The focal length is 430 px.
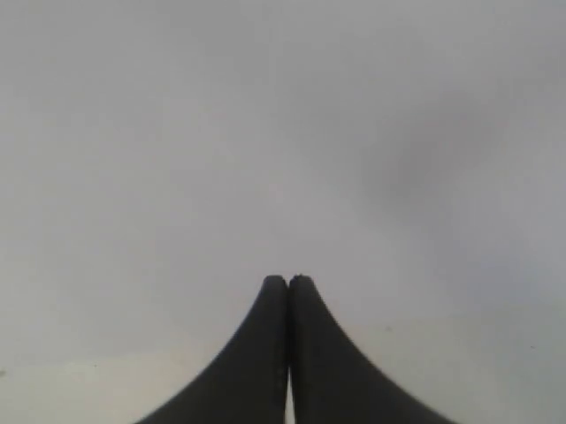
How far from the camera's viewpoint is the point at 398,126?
0.176m

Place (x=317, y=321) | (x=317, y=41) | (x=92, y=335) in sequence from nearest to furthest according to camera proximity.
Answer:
(x=317, y=321) < (x=92, y=335) < (x=317, y=41)

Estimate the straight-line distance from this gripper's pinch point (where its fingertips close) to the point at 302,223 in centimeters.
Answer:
5.0

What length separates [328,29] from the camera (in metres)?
0.173

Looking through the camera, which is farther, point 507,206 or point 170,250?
point 507,206

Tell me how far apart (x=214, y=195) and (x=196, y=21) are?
0.065m

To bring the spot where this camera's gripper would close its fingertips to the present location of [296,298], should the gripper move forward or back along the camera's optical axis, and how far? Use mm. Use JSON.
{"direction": "back", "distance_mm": 19}

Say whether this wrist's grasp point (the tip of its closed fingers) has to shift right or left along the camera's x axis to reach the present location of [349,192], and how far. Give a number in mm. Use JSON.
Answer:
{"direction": "right", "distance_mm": 25}

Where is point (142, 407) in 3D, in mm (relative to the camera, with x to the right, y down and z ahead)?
(-48, 74, 151)

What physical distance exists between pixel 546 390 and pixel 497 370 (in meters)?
0.024

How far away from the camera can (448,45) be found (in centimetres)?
17.9

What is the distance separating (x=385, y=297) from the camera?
0.555 feet

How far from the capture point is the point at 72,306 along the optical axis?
14.8cm

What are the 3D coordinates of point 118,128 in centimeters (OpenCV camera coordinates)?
(-5.8, -2.3, 15.5)

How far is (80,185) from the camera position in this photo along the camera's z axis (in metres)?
0.152

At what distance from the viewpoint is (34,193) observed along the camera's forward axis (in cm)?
14.9

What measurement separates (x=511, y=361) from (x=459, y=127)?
9.7 cm

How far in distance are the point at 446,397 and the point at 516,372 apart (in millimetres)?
32

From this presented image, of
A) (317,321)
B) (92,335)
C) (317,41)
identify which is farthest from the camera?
(317,41)

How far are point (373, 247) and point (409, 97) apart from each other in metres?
0.063

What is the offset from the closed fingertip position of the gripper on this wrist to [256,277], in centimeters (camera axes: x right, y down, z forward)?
(-1.1, 0.0, 4.1)

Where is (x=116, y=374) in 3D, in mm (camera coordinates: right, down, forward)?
(-56, 62, 150)

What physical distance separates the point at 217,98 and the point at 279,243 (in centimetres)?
5.9

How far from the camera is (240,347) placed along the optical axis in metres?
0.081

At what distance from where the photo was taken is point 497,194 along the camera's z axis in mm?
180

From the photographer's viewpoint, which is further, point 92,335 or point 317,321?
point 92,335

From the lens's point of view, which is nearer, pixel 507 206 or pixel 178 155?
pixel 178 155
